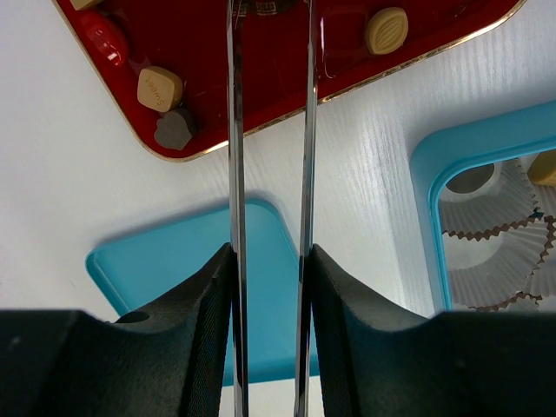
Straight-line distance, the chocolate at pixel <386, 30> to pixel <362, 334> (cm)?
17.0 centimeters
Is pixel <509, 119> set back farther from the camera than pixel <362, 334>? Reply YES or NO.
YES
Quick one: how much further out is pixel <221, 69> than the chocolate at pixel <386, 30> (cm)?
3.7 centimeters
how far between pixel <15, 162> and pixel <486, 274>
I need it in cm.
37.3 centimeters
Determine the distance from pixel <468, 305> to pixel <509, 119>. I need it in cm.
12.4 centimeters
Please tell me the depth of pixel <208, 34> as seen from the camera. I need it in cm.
20.7 centimeters
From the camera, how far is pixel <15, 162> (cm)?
27.5 centimeters
